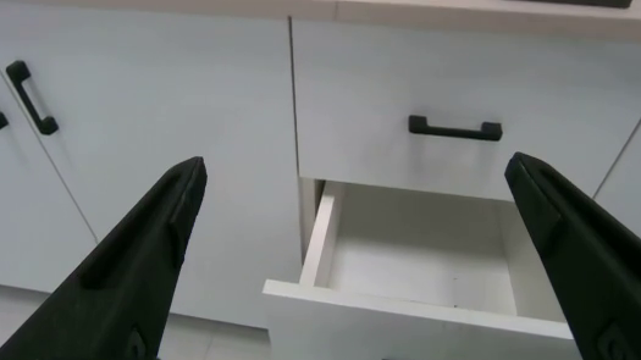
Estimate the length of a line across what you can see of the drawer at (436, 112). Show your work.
Actual size ≈ 36.6 cm
Edge pixels: (297, 103), (635, 125)
Size in pixels = √((635 − 297)² + (125 − 103)²) = 339 px
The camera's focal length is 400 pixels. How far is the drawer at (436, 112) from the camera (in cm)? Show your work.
Depth = focal length × actual size / size in pixels = 400 × 36.6 / 339 = 43.2 cm
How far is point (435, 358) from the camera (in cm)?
43.4
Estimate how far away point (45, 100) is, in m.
0.523
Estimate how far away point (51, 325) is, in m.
0.070
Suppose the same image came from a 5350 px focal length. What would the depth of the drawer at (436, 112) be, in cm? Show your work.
Depth = focal length × actual size / size in pixels = 5350 × 36.6 / 339 = 577.6 cm
